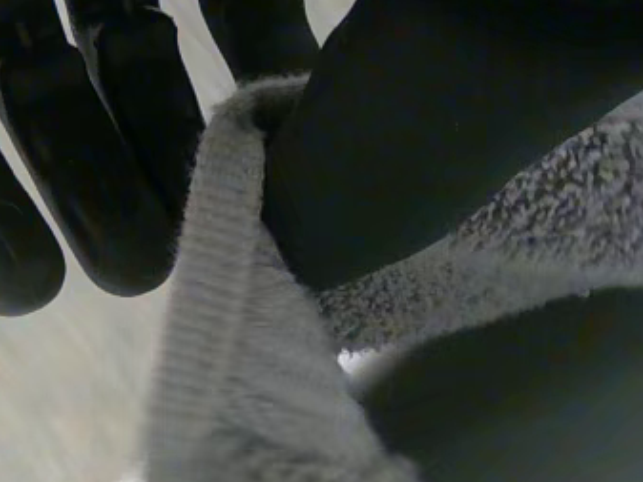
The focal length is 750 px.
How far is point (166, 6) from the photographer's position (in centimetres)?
61.3

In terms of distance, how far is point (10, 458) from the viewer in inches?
21.33

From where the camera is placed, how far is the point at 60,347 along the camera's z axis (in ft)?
1.842

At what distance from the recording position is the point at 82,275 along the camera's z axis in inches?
22.56

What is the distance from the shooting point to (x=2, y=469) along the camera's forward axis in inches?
21.23

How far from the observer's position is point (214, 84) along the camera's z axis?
24.62 inches
